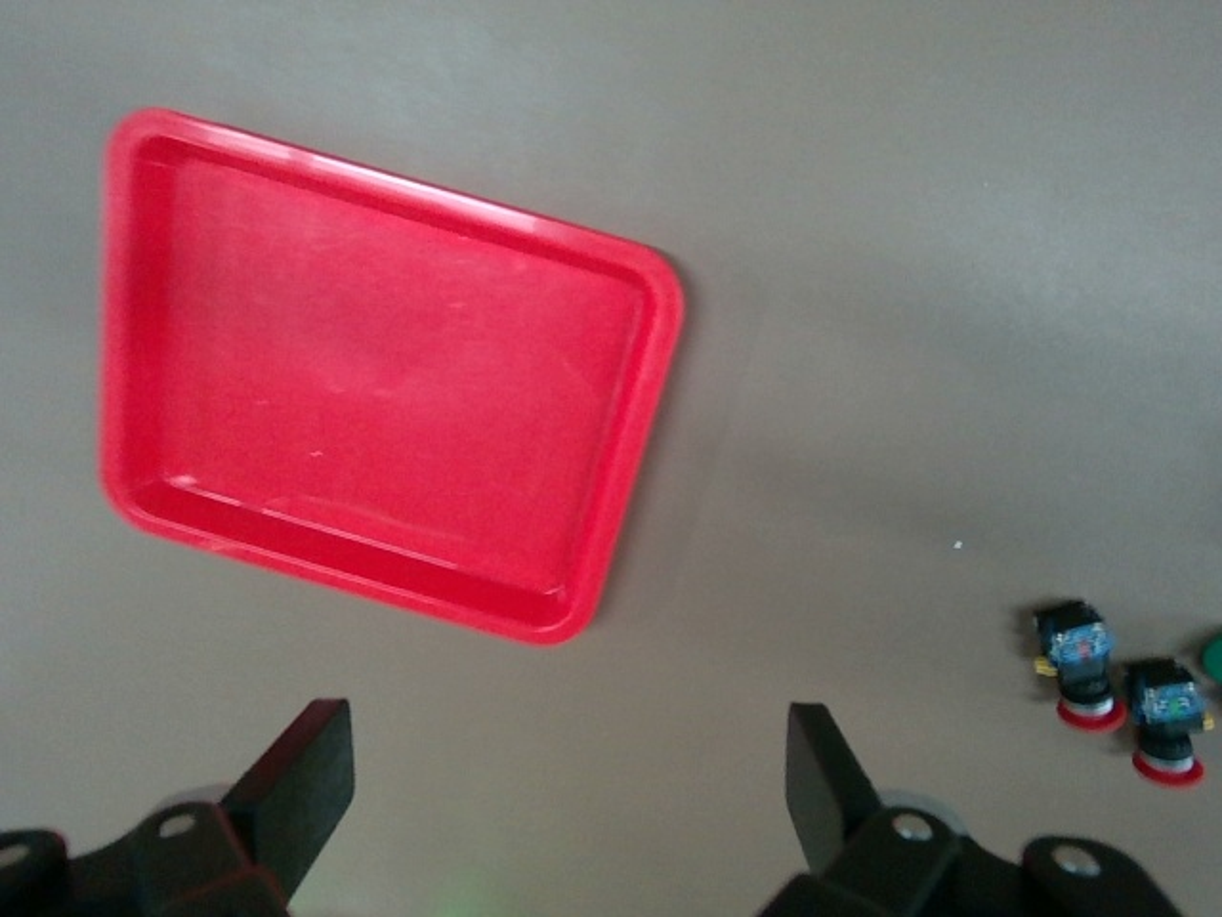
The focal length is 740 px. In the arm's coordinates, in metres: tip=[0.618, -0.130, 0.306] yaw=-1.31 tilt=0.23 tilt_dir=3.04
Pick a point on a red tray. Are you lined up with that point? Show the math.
Red tray: pixel (384, 383)
Spot straight below the gripper: (638, 428)
Error right in the image ~ -0.162 m
Error up in the image ~ 0.022 m
Image right, in the arm's axes = (cos(yaw), sin(yaw)) = (cos(-1.31), sin(-1.31)) = (0.258, -0.966)
Image up, in the arm's axes = (-sin(yaw), cos(yaw)) = (0.966, 0.258)
Move = error right * image right + error up * image up = -0.162 * (0.258, -0.966) + 0.022 * (0.966, 0.258) = (-0.021, 0.162) m
New position = tip + move = (0.618, -0.130) + (-0.021, 0.162) = (0.597, 0.032) m
Distance to move = sqrt((-0.021)**2 + 0.162**2) = 0.163 m
Lined up (within 0.02 m)? 0.163 >= 0.02, so no
